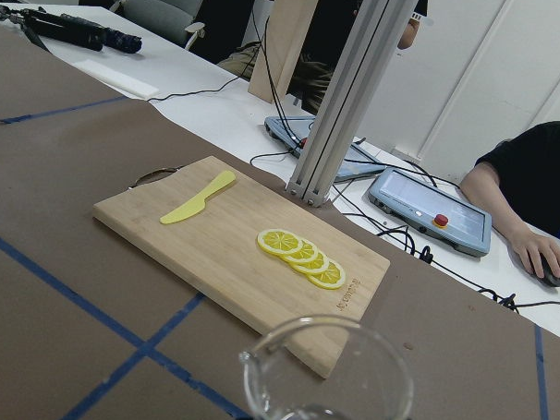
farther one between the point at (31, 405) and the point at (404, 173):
the point at (404, 173)
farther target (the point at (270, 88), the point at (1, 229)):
the point at (270, 88)
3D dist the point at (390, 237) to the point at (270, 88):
67.3 cm
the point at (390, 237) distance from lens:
88.2 cm
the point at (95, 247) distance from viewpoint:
47.7 cm
